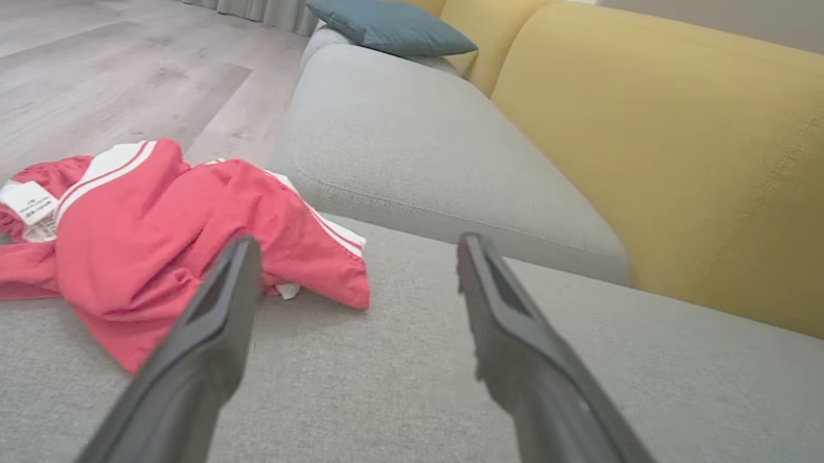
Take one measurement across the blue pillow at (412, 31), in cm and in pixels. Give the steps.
Real size ≈ 63.6 cm
Endpoints: (308, 5), (476, 48)
Size in pixels = √((476 − 308)² + (48 − 5)²) = 173 px
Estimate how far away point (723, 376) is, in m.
0.42
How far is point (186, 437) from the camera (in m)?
0.07
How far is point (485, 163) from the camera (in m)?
0.83
